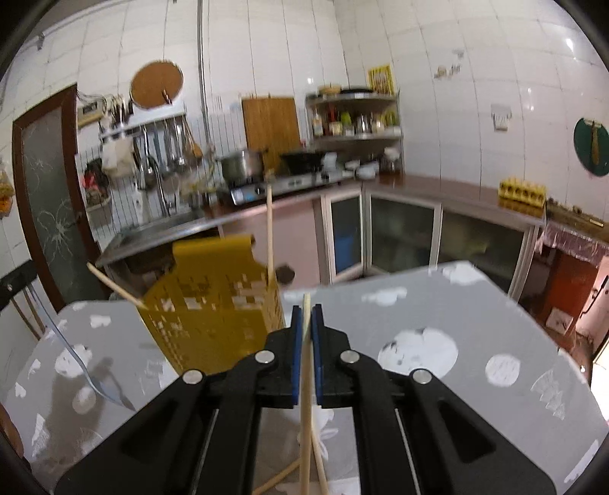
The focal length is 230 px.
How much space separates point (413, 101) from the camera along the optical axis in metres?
1.383

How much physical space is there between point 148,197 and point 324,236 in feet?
3.781

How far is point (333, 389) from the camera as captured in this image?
0.217 feet

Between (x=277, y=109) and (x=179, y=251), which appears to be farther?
(x=277, y=109)

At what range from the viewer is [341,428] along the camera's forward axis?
0.616ft

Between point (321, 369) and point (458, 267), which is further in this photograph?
point (458, 267)

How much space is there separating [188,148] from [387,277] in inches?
54.94

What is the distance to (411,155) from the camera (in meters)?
1.613

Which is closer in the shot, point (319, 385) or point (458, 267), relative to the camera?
point (319, 385)

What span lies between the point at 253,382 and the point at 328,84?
7.328 ft

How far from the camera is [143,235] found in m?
0.933

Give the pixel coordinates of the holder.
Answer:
[213,305]

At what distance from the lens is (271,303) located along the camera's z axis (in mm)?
228

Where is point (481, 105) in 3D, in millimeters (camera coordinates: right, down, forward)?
(1136, -934, 969)

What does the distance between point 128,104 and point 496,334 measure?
1.864 meters

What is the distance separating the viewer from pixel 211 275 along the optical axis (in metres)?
0.267

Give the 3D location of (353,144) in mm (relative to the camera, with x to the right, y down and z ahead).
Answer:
(417, -919, 1882)

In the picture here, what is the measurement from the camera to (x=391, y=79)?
143.9cm
